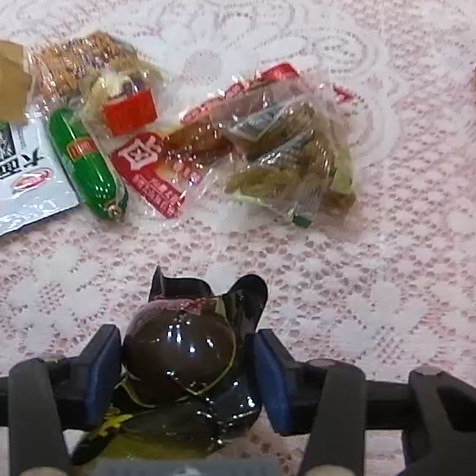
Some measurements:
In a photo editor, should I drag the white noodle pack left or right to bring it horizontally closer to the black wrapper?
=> right
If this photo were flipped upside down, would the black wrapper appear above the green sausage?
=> yes
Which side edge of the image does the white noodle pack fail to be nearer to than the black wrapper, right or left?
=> right
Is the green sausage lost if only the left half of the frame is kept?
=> no
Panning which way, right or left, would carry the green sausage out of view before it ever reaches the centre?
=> right
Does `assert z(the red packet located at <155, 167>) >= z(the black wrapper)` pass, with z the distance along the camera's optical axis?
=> yes
